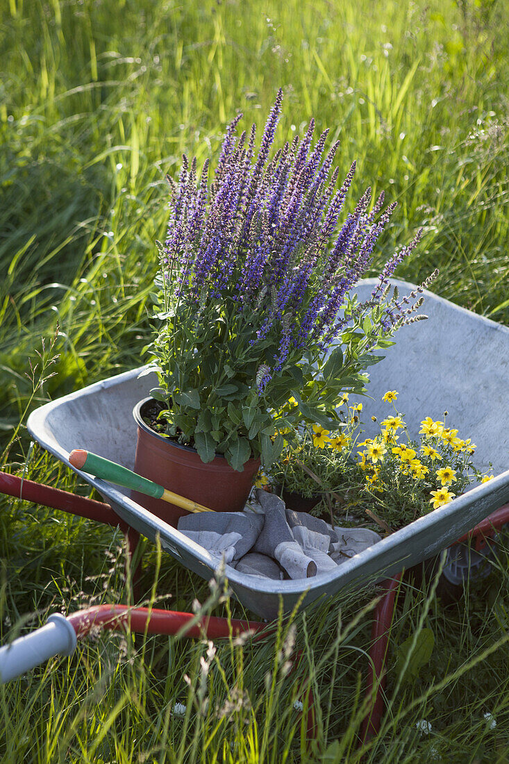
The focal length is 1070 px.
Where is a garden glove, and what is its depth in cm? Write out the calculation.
Location: (223, 532)
Opposite edges: (177, 527), (258, 535)
Size in the image = sqrt((258 - 177)**2 + (535 - 527)**2) = 81 px
Actual size ~ 13.0 cm
Distance from the camera = focal length * actual size / size in the image = 1070 * 13.0 / 81 = 171.7 cm
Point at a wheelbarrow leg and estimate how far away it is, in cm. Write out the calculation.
Location: (379, 658)
Opposite edges: (369, 741), (389, 579)
Size in the image = sqrt((389 - 369)**2 + (741 - 579)**2) = 163 px
Actual size ~ 25.6 cm
Distance from the camera = focal length * actual size / size in the image = 1070 * 25.6 / 163 = 168.0 cm
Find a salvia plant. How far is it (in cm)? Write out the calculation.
Location: (266, 295)
Opposite edges: (235, 469), (281, 93)
Size in the image = sqrt((281 - 235)**2 + (469 - 93)**2) = 379 px
Actual size ~ 59.1 cm
Distance from the camera = focal length * actual size / size in the image = 1070 * 59.1 / 379 = 166.9 cm
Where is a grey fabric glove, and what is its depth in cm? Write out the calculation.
Location: (281, 539)
Opposite edges: (257, 489), (301, 578)
Size in the image = sqrt((301 - 257)**2 + (578 - 489)**2) = 99 px
Actual size ~ 16.0 cm
Distance from the camera = focal length * actual size / size in the image = 1070 * 16.0 / 99 = 172.9 cm
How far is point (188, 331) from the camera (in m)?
1.658
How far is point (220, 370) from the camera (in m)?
1.697
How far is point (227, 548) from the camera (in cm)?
165.6
